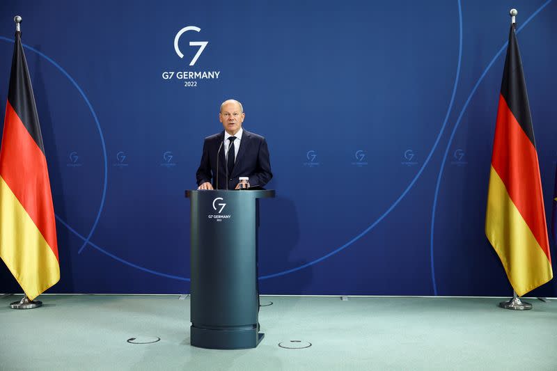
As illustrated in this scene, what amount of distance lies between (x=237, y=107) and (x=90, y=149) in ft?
7.17

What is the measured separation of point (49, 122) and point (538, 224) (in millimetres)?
4535

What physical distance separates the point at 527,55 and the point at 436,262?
2.06 m

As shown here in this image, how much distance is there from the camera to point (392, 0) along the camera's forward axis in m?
5.59

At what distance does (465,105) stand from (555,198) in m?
1.13

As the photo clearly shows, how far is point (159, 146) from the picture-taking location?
574 centimetres

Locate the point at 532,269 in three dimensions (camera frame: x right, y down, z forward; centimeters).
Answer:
(217, 72, 517)

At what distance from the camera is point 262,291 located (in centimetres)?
573

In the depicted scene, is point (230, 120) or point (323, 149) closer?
point (230, 120)

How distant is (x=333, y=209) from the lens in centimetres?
566

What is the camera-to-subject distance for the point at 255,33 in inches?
223

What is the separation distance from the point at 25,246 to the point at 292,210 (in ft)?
7.80

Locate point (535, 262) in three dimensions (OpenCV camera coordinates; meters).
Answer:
(2.19, 0.66, 5.15)

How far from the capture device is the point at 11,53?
5.78 m

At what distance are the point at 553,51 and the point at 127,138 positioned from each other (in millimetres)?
4015

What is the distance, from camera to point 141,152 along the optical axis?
575 cm

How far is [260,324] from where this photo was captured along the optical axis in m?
4.49

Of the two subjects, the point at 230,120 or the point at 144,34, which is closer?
the point at 230,120

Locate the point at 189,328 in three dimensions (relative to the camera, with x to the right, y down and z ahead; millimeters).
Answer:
(-646, 1044, 4398)

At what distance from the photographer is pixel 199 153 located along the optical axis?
5.72 metres

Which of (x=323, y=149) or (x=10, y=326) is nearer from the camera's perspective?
(x=10, y=326)
